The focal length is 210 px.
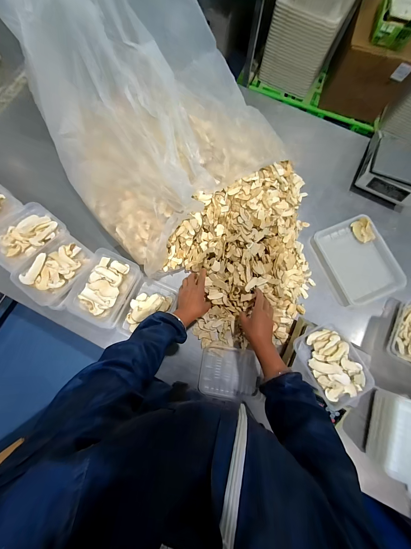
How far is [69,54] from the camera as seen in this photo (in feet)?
1.760

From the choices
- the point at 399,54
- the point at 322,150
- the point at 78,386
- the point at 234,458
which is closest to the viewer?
the point at 234,458

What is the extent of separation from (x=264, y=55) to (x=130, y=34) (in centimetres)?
159.1

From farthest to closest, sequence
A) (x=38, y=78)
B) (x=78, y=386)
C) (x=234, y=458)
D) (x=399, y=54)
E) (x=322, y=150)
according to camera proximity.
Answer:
1. (x=399, y=54)
2. (x=322, y=150)
3. (x=38, y=78)
4. (x=78, y=386)
5. (x=234, y=458)

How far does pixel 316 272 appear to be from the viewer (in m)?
0.712

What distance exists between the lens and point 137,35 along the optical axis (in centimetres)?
57.2

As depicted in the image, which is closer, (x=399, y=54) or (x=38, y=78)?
(x=38, y=78)

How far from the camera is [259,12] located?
127.1 cm

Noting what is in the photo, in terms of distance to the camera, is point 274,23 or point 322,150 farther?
point 274,23

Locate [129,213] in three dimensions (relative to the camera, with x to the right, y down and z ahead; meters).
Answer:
(-0.210, -0.167, 0.589)

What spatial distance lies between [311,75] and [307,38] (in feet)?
0.642

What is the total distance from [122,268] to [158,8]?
67.4cm

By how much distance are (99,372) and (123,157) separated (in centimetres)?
53.5

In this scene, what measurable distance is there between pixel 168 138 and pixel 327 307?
671 mm

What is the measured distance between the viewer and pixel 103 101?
545mm

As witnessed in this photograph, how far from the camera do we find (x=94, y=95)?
545 mm

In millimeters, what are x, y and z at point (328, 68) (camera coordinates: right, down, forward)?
(1026, -1710, 1783)

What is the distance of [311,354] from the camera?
548mm

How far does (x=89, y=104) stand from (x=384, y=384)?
1.133 metres

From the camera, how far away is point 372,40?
1334 mm

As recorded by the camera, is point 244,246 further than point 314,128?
No

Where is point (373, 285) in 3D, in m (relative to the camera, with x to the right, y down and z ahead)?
(0.538, 0.036, 0.686)

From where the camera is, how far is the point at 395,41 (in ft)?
4.207
